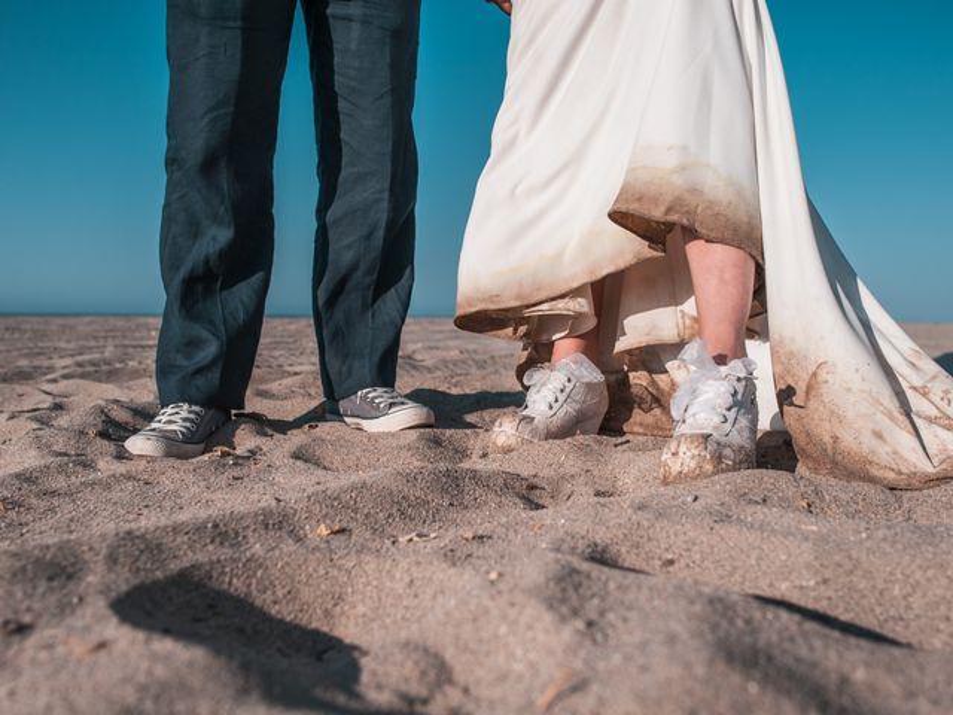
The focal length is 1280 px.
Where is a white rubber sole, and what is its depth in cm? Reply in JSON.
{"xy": [395, 420], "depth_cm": 176.9}
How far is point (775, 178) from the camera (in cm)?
146.5
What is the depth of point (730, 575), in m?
1.085
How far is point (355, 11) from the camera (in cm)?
179.0
